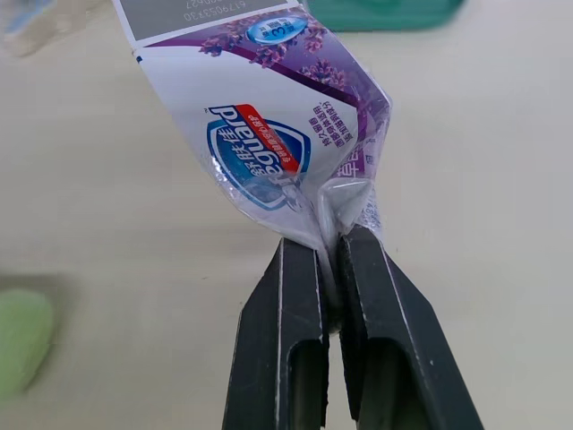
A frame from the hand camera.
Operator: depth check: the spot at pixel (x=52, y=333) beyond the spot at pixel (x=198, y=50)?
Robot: Yes.
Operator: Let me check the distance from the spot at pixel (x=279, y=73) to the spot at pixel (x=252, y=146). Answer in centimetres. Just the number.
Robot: 2.9
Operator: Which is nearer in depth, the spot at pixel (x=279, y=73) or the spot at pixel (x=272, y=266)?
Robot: spot at pixel (x=272, y=266)
